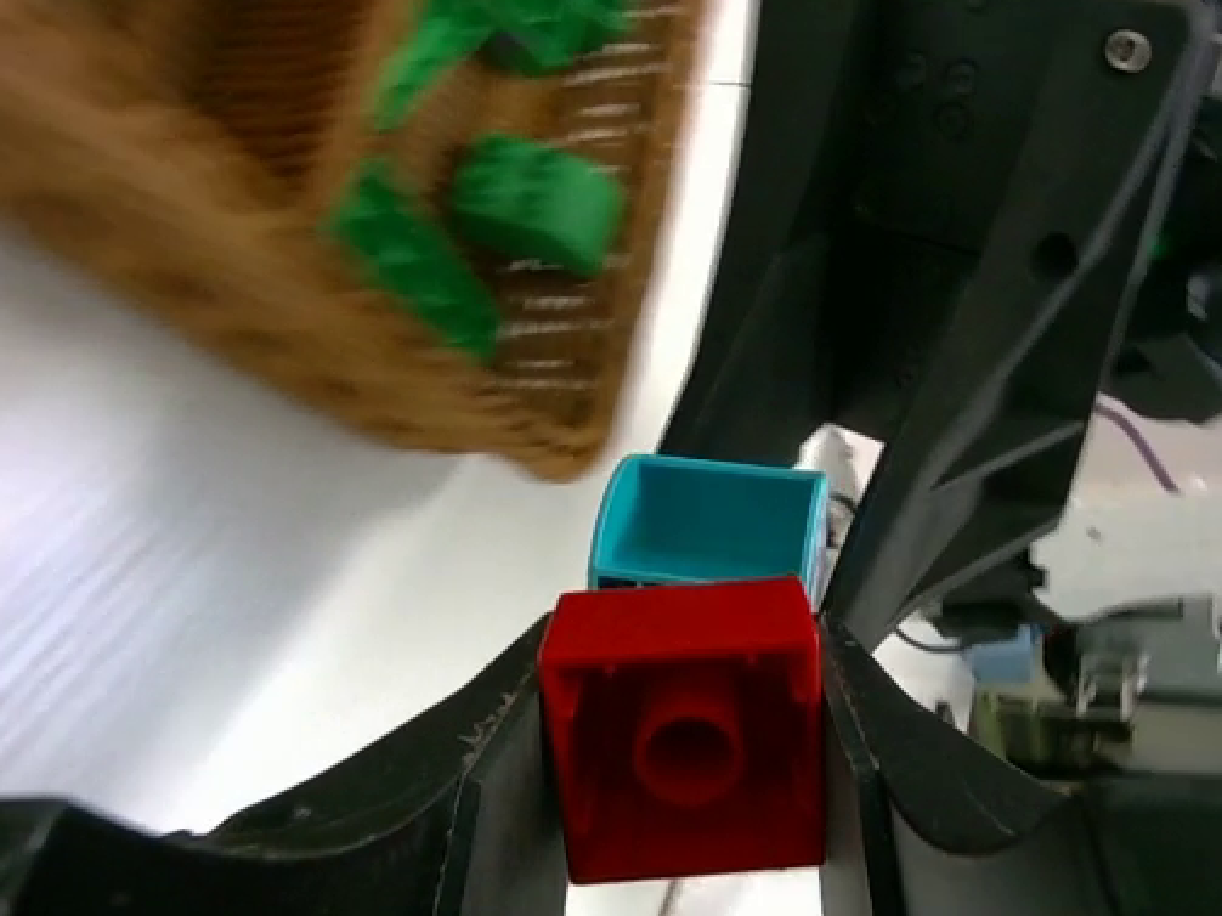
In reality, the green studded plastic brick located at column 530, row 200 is 0.04 metres wide.
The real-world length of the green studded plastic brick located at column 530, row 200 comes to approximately 0.05 metres.
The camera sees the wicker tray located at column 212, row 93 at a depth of 0.22 metres.
